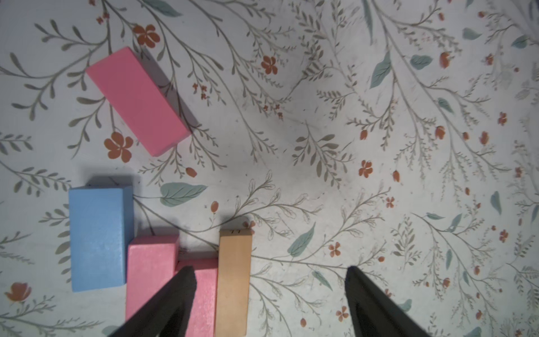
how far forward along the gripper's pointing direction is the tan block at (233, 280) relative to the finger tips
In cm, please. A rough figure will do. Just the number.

3

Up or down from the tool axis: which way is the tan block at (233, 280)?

down

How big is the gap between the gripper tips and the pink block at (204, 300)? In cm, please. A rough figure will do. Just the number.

7

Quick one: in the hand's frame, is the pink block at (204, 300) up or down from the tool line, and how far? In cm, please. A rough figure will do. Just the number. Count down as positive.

5

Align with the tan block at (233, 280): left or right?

left

